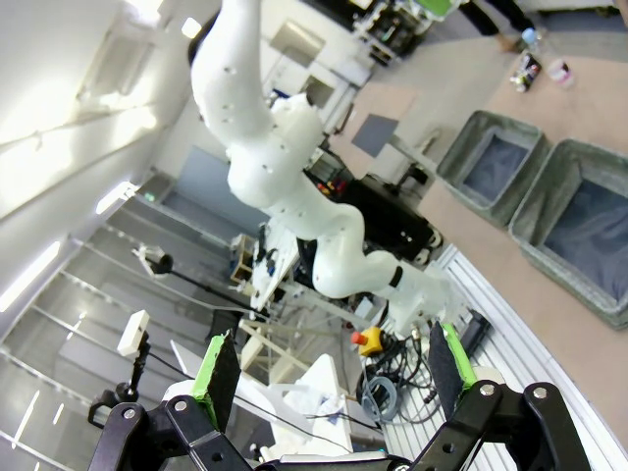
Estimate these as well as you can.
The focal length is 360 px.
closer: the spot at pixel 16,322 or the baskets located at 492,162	baskets located at 492,162
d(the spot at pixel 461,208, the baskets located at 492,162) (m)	0.14
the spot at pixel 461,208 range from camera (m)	0.86
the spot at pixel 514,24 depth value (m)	2.19
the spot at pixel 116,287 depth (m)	3.36
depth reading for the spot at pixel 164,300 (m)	3.70
